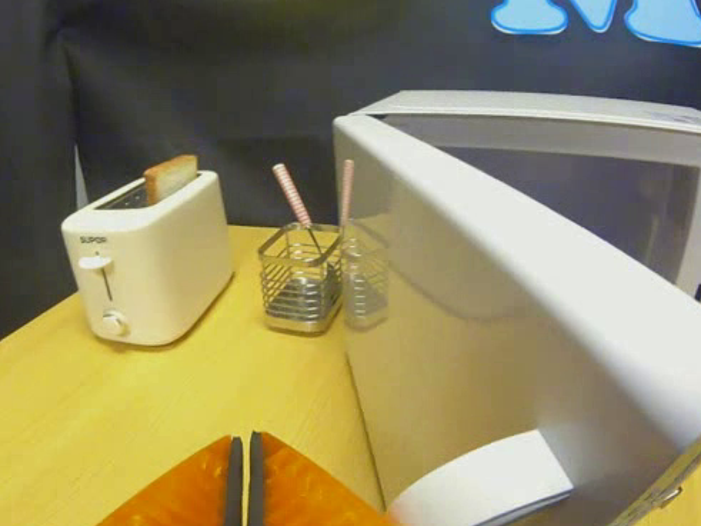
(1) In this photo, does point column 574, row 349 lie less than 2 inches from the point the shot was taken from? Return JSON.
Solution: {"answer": false}
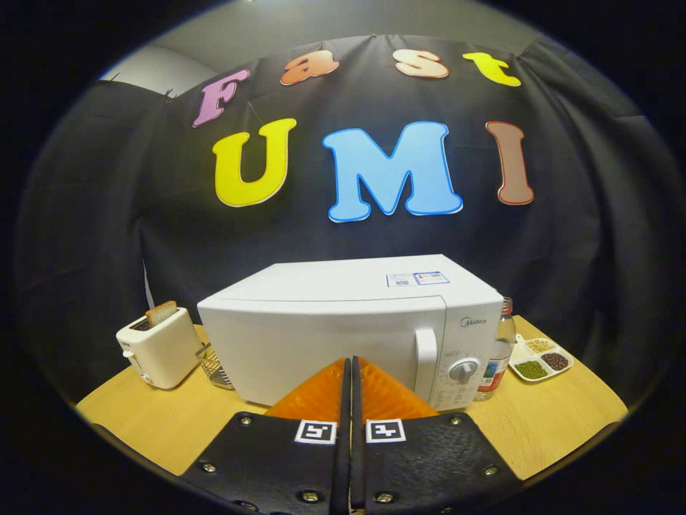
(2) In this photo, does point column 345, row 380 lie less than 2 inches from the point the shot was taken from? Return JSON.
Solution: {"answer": false}
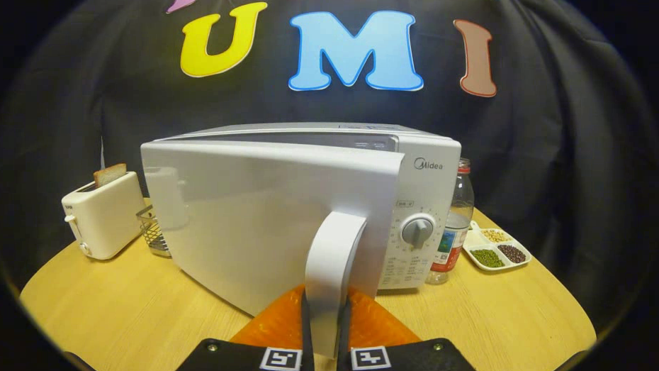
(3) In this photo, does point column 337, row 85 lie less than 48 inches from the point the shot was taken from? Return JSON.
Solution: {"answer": true}
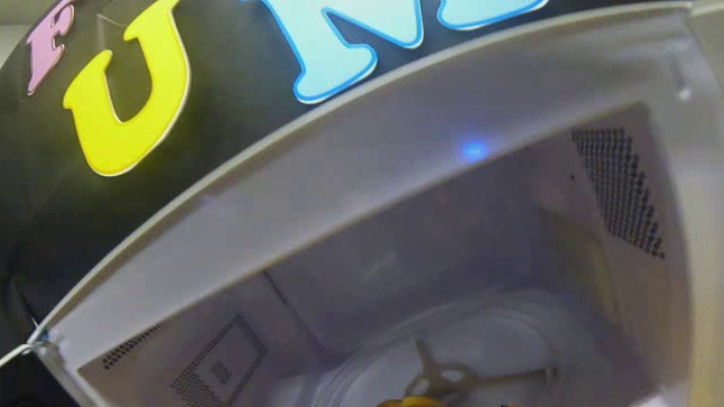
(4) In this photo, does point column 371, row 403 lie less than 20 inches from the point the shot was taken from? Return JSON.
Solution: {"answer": true}
